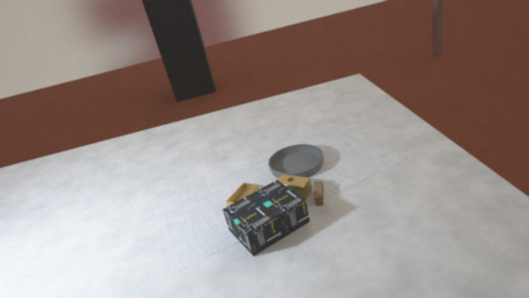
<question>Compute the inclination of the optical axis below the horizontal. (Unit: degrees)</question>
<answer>28</answer>
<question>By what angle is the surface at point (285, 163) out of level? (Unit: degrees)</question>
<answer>0</answer>
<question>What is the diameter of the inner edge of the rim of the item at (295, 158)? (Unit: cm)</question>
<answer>12</answer>
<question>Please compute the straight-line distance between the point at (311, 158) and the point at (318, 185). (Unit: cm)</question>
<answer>13</answer>
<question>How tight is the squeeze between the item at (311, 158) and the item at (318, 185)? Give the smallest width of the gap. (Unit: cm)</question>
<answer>4</answer>
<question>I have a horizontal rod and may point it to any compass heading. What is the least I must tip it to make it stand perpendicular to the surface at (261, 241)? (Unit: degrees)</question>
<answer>0</answer>
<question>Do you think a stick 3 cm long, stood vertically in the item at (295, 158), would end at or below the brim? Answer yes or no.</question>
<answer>No</answer>
